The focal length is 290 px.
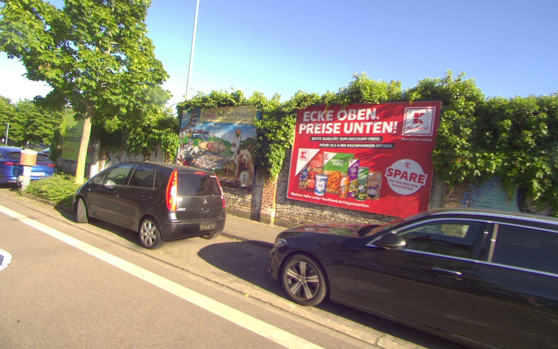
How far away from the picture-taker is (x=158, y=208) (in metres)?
5.17

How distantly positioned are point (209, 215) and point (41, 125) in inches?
2638

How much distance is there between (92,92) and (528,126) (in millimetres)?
10729

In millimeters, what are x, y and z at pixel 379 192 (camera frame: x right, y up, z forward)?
(2366, -243, 6846)

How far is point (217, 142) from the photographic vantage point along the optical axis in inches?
376

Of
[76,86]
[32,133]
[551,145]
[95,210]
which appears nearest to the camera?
[551,145]

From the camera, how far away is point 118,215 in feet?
18.6

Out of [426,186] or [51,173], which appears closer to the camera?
[426,186]

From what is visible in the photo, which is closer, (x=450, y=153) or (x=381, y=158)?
(x=450, y=153)

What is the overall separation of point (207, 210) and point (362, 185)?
12.4ft

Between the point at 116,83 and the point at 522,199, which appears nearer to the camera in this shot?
the point at 522,199

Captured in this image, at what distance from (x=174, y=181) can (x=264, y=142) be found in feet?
12.3

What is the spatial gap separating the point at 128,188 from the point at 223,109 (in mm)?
4668

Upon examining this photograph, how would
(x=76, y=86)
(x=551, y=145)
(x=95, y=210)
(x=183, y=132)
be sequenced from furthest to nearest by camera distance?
(x=183, y=132) → (x=76, y=86) → (x=95, y=210) → (x=551, y=145)

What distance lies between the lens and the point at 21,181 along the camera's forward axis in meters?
8.90

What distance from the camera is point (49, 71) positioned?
7.69 m

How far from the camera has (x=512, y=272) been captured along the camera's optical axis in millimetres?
3604

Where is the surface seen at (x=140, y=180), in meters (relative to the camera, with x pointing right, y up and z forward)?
(-2.70, 0.04, 5.55)

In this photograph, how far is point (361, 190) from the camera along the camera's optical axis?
7.07m

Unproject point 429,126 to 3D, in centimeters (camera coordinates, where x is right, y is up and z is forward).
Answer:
(330, 119, 635)

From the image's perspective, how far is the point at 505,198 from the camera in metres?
5.66

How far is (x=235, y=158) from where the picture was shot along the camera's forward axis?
360 inches

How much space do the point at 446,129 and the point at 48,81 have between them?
10273mm
